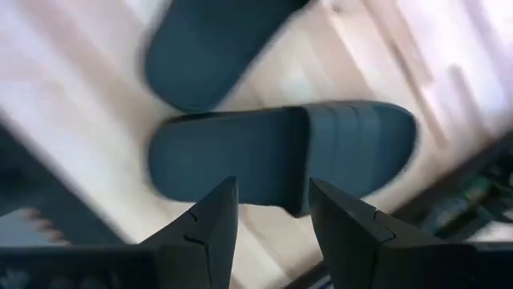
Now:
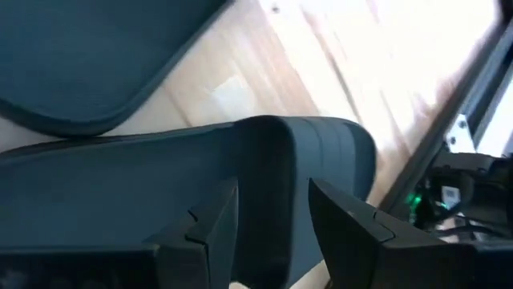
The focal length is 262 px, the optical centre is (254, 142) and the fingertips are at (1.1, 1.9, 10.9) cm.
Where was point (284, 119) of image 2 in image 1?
[309, 110]
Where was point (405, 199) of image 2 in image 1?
[464, 180]
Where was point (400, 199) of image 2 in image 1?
[458, 179]
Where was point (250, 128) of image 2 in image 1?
[287, 114]
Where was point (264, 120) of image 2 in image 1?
[297, 110]
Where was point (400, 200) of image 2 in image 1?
[457, 179]
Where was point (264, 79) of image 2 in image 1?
[320, 69]
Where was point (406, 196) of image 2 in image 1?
[466, 177]
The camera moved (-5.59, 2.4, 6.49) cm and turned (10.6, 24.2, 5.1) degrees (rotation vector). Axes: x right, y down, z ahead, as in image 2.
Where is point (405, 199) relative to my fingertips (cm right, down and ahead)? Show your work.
In image 1: (464, 180)
Lens distortion: small
Without the rotation = (464, 180) rotated by (-10.6, -24.2, -5.1) degrees = (330, 207)
Shift in x = 330 - 405 = -75 px
Pixels from centre = 330 - 254 = 76 px
Depth = (focal length * move right - pixels from centre * move ahead) / shift = (262 * (-5.59) - 76 * 6.49) / (-75) = (-1464.58 - 493.24) / (-75) = -1957.82 / (-75) = 26.1 cm
Right of the camera ~ 15.3 cm
Down from the camera ~ 5.7 cm
Offset = (right, down, depth) - fingertips = (15.3, 5.7, 26.1) - (1.1, 1.9, 10.9) = (14.2, 3.8, 15.2) cm
Would closing now pinch that exact spot? no
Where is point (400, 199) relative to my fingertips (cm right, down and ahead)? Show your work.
In image 1: (458, 179)
Lens distortion: small
Without the rotation = (458, 179) rotated by (-10.6, -24.2, -5.1) degrees = (325, 207)
Shift in x = 325 - 400 = -75 px
Pixels from centre = 325 - 254 = 71 px
Depth = (focal length * move right - pixels from centre * move ahead) / shift = (262 * (-5.59) - 71 * 6.49) / (-75) = (-1464.58 - 460.79) / (-75) = -1925.37 / (-75) = 25.7 cm
Right of the camera = (x - centre x) * depth / focal length = (400 - 254) * 25.7 / 262 = 14.3 cm
Down from the camera = (y - centre y) * depth / focal length = (199 - 142) * 25.7 / 262 = 5.6 cm
Offset = (right, down, depth) - fingertips = (14.3, 5.6, 25.7) - (1.1, 1.9, 10.9) = (13.2, 3.7, 14.8) cm
Would closing now pinch that exact spot? no
